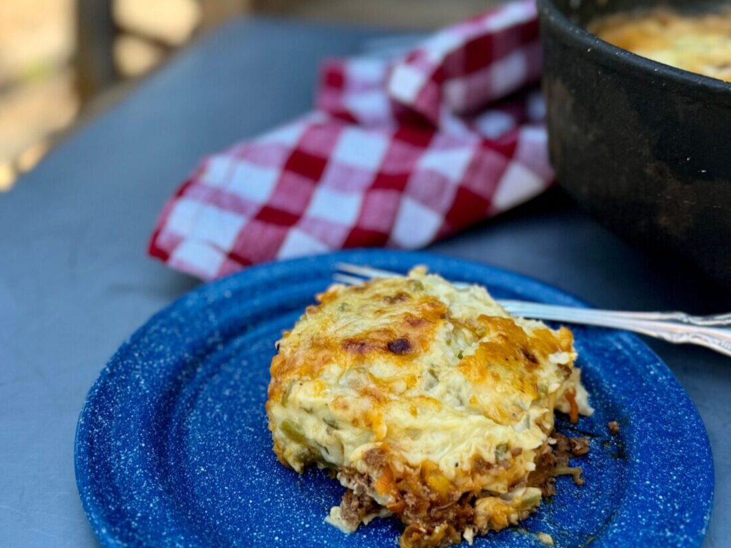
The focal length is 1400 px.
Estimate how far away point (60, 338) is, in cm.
58.6
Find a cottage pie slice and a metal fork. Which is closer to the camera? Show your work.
Cottage pie slice: at (425, 406), depth ~ 46.4 cm
Metal fork: at (655, 324), depth ~ 55.7 cm
Compare the depths: 46.4 < 55.7
Answer: cottage pie slice
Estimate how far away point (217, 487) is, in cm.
48.6
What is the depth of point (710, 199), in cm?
51.5
